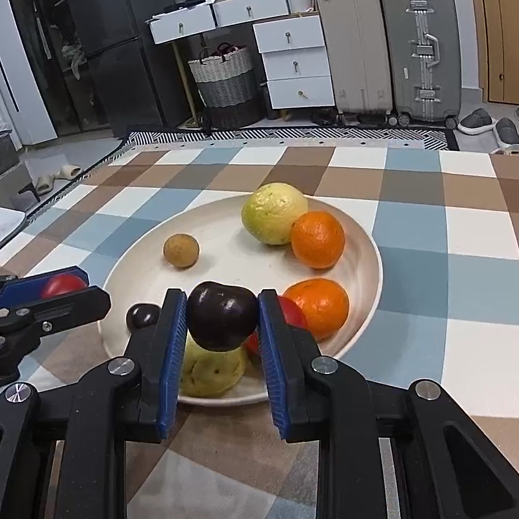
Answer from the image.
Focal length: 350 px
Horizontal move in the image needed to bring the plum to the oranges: right.
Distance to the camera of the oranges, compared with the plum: farther.
